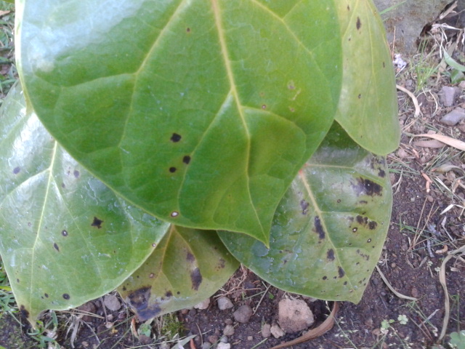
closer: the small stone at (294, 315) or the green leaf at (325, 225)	The green leaf
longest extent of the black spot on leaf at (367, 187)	2 cm
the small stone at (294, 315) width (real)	3 cm
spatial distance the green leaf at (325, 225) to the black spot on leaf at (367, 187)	4 cm
